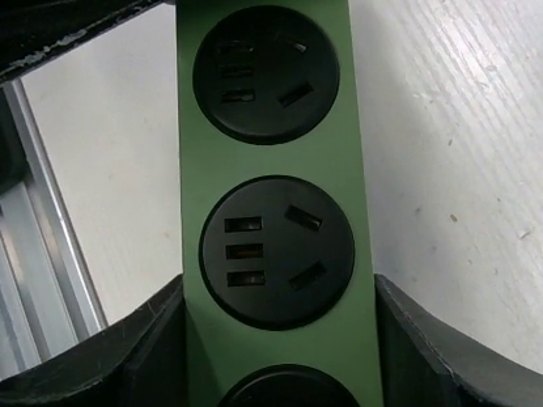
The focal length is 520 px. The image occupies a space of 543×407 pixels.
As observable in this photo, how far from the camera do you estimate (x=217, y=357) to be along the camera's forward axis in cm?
11.8

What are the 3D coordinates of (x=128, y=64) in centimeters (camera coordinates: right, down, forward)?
(-7.9, -7.7, 29.2)

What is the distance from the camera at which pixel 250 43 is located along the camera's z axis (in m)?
0.12

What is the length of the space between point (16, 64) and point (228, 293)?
0.06 metres

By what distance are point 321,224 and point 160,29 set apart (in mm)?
208

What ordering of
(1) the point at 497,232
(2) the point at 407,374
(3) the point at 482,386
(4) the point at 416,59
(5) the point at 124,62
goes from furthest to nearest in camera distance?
(5) the point at 124,62
(4) the point at 416,59
(1) the point at 497,232
(2) the point at 407,374
(3) the point at 482,386

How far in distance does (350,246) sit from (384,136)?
0.419ft

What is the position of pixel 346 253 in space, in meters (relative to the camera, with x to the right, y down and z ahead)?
(0.017, 0.011, 0.117)

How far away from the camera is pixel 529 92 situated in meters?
0.21

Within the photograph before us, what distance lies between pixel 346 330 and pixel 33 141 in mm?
259

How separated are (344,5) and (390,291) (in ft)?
0.23

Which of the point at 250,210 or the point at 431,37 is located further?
the point at 431,37

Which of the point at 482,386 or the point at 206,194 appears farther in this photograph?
the point at 206,194

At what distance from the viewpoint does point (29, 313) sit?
299 mm

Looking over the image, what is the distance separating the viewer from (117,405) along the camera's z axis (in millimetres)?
74

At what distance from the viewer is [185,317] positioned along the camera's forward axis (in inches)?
4.75

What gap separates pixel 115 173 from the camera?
11.37 inches

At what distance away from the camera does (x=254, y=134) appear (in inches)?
4.76

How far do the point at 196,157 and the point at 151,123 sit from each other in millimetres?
169

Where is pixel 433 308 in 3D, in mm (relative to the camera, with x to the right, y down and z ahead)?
(70, 45, 218)

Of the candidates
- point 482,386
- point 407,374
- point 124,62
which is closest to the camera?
point 482,386

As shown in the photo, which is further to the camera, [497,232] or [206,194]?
[497,232]

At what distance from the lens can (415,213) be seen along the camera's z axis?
0.738ft
